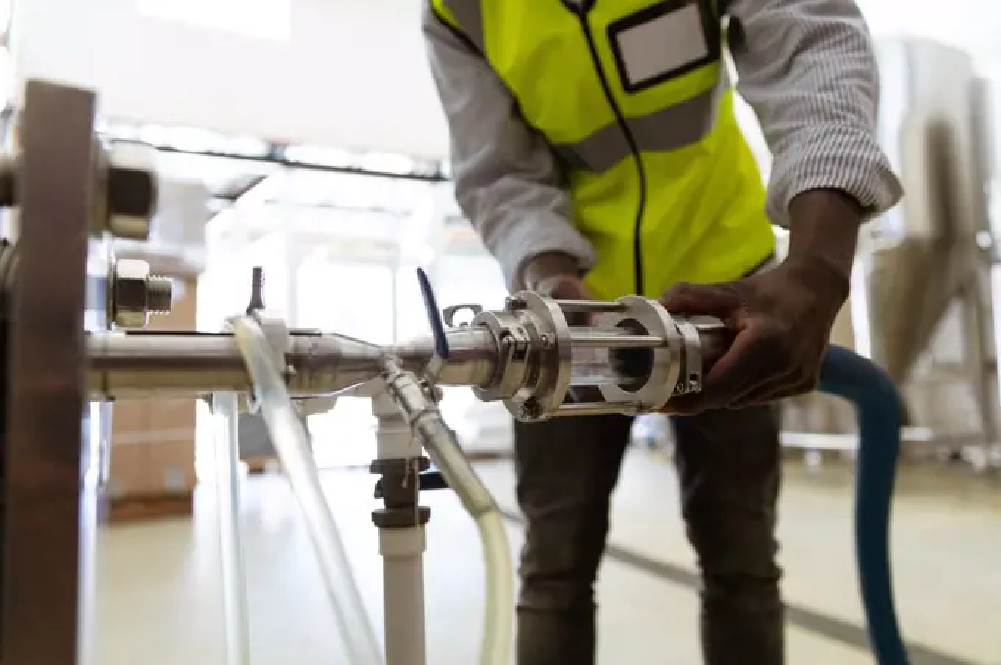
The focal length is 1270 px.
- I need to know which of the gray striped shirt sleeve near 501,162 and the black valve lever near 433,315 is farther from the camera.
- the gray striped shirt sleeve
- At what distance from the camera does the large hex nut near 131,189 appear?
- 825 millimeters
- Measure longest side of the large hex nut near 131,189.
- 63 millimeters
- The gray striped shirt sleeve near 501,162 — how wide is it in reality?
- 129 millimeters
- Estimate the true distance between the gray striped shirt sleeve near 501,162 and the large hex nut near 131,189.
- 942 millimeters
